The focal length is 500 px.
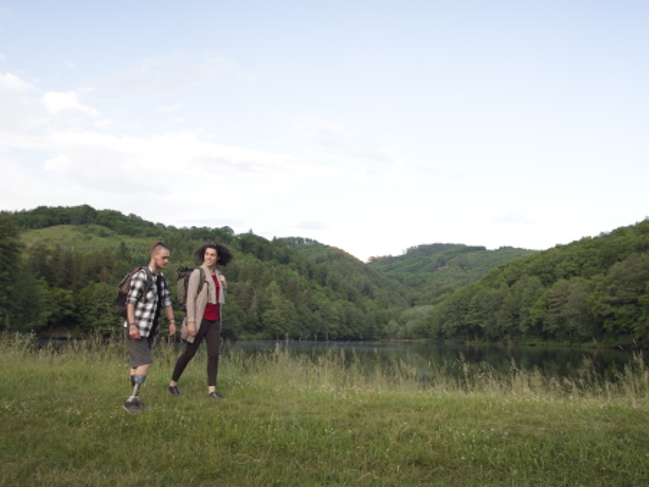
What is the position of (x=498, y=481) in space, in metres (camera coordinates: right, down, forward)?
(1.57, 2.14, 4.38)

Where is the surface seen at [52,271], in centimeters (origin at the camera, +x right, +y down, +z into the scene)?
(-3630, 377, 7016)

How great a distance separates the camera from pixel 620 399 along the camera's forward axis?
8.33m

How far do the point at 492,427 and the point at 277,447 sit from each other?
2516mm

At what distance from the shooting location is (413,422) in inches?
237

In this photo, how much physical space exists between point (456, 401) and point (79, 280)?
72.3m

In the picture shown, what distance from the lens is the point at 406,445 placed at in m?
5.17

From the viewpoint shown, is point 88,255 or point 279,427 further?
point 88,255

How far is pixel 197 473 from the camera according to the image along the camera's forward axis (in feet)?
15.0

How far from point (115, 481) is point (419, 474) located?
2.62m

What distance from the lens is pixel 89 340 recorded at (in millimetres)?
15208

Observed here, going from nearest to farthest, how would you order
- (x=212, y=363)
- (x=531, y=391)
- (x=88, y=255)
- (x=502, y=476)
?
(x=502, y=476)
(x=212, y=363)
(x=531, y=391)
(x=88, y=255)

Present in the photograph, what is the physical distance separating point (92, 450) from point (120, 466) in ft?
2.09

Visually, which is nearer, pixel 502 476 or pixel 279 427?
pixel 502 476

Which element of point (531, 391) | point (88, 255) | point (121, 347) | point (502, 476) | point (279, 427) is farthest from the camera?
point (88, 255)

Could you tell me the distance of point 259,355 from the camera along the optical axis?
1292 cm

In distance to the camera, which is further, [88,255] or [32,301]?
[88,255]

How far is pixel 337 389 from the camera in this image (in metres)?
8.87

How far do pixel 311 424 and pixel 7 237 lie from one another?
46.0 meters

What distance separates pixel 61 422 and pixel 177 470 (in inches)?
89.4

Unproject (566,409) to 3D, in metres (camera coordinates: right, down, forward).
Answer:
(3.40, 2.33, 6.78)

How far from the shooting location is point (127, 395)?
7659mm

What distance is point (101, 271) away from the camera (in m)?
75.9
